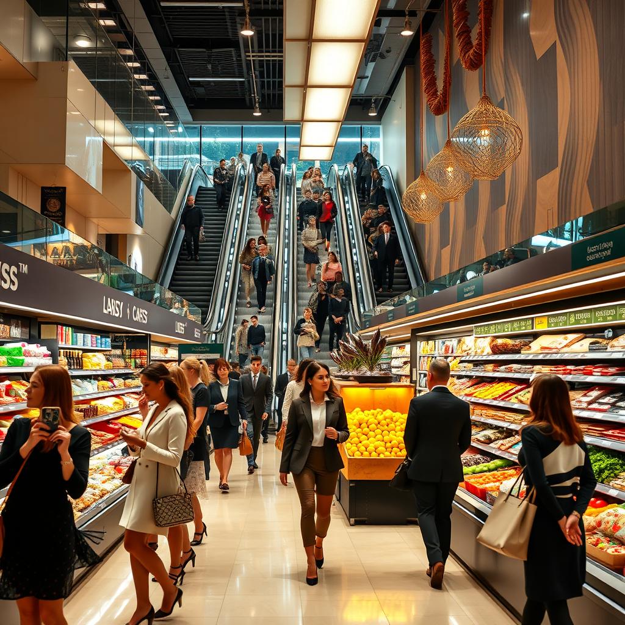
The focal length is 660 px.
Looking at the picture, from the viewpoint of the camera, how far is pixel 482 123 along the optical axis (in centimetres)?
489

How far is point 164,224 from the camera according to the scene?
16.2 m

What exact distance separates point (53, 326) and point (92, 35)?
5.37 meters

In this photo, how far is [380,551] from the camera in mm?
5285

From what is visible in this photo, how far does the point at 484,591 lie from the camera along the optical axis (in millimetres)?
4332

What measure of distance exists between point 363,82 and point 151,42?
7189mm

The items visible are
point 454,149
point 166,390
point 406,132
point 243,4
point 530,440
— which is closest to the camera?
point 530,440

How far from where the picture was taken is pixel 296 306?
1507cm

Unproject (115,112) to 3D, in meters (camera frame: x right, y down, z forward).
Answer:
(-3.13, -3.17, 10.48)

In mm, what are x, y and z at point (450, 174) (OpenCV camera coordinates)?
(1374, -1374, 6605)

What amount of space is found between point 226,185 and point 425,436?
16.9 metres

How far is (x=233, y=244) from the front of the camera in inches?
659

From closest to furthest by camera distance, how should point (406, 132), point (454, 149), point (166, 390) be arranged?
point (166, 390), point (454, 149), point (406, 132)

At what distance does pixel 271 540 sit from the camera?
5695 millimetres

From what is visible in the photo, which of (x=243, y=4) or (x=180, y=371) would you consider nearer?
(x=180, y=371)

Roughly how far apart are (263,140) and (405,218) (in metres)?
10.9

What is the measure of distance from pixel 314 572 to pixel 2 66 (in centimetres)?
657

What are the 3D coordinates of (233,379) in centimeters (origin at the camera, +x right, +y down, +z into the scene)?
(-93, 79, 774)

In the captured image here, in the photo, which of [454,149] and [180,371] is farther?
[454,149]

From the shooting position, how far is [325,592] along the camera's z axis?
435 cm

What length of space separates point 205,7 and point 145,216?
18.7 ft

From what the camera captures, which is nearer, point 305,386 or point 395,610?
point 395,610

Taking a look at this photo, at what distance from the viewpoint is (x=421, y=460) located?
14.7 ft
